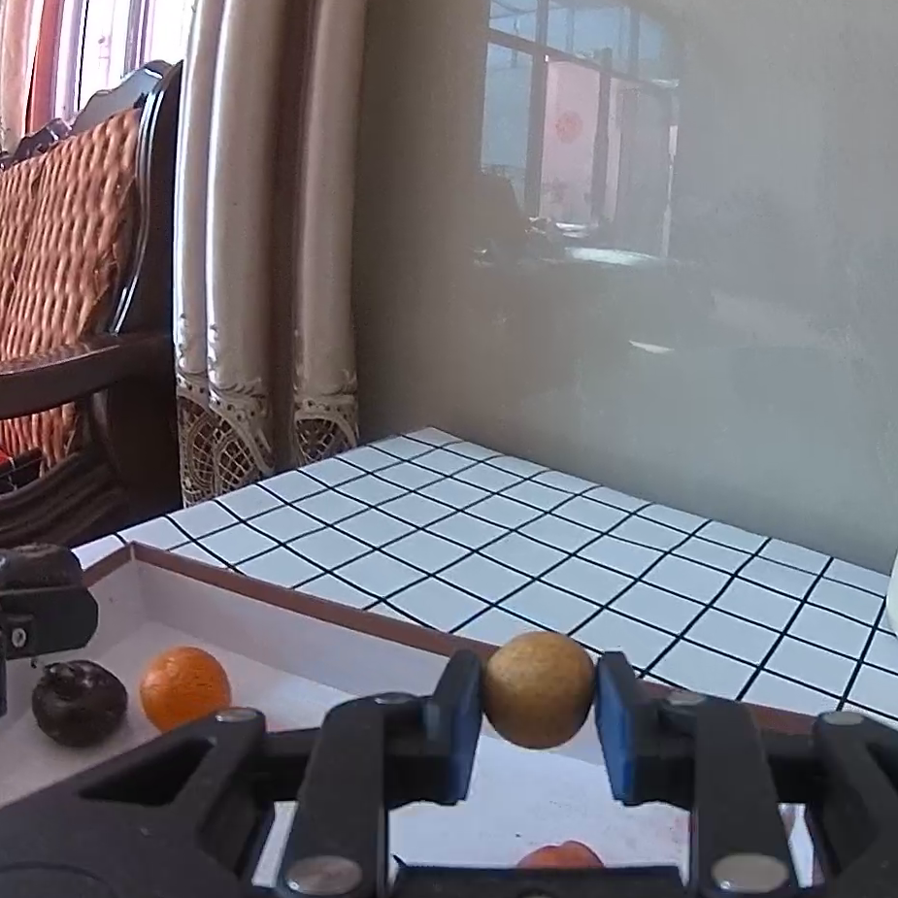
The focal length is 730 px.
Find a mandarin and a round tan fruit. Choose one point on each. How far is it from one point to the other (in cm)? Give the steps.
Mandarin: pixel (184, 688), depth ≈ 25.6 cm
Round tan fruit: pixel (539, 690), depth ≈ 13.0 cm
Difference across the image ≈ 14.7 cm
Depth difference = 25.6 - 13.0 = 12.6 cm
Total distance = √(difference across the image² + depth difference²) = √(14.7² + 12.6²) = 19.4 cm
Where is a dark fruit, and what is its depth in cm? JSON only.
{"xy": [80, 700], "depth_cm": 24.5}
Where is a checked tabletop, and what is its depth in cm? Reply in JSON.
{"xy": [558, 538], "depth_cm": 47.5}
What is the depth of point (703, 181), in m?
0.480
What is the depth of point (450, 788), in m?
0.095
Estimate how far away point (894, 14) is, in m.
0.361
